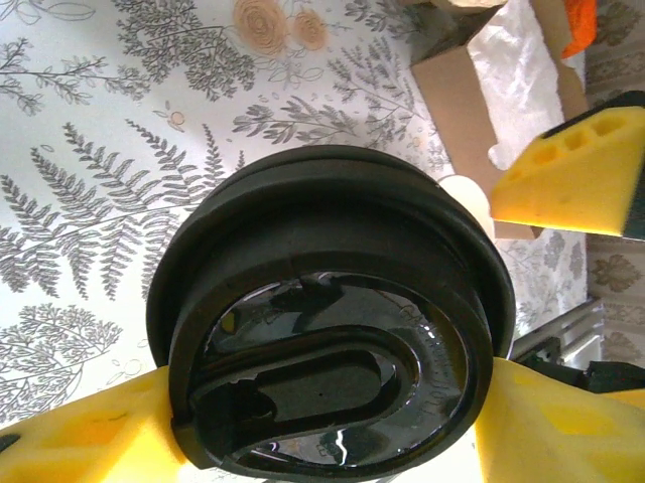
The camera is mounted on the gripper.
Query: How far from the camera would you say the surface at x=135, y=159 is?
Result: Roughly 21.6 cm
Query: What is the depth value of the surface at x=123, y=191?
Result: Roughly 21.2 cm
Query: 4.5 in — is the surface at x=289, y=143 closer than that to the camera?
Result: No
